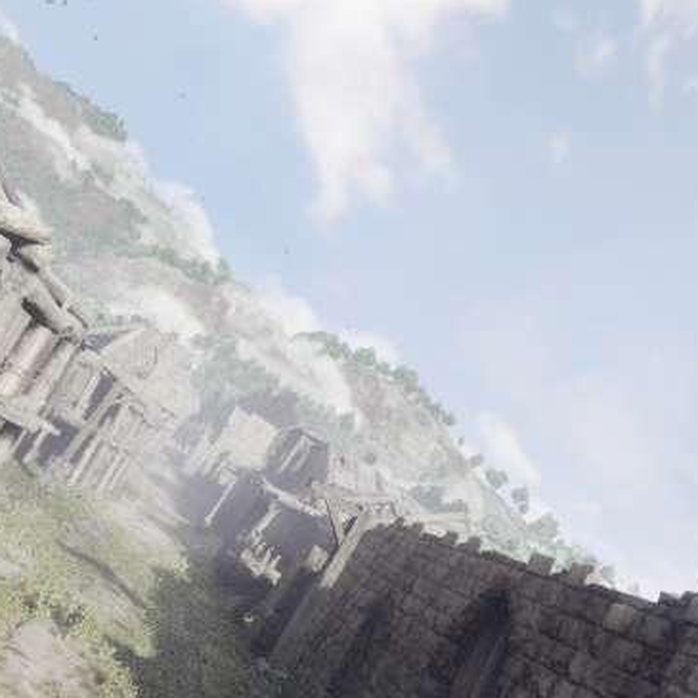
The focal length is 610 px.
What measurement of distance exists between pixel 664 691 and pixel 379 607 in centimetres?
757

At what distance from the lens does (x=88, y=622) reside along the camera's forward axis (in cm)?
1100

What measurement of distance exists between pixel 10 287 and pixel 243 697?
8.52 meters

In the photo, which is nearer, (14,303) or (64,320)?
(14,303)

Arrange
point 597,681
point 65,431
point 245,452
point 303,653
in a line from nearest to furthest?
1. point 597,681
2. point 303,653
3. point 65,431
4. point 245,452

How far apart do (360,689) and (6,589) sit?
7168mm

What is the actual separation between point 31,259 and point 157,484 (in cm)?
4677

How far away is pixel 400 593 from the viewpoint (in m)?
13.3

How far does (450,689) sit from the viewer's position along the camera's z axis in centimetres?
1067

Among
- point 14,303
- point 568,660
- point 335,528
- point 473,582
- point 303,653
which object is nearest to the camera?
point 568,660

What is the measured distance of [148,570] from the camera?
18473 mm

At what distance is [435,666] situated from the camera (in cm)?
1091

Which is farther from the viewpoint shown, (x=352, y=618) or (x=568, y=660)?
(x=352, y=618)

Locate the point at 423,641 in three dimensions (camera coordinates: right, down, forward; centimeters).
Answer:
(143, 575, 1162)

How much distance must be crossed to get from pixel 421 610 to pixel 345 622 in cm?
263

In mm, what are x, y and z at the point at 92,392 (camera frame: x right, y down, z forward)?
(-13378, 2382, 31163)

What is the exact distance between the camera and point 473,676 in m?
10.4

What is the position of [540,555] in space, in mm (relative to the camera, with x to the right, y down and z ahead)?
(3199, 3522, 10227)

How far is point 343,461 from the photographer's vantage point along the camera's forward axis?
5125cm

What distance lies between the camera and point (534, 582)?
10059 millimetres

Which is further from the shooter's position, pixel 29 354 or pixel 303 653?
pixel 303 653

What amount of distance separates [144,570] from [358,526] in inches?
363

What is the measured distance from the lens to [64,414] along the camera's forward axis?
26933 millimetres
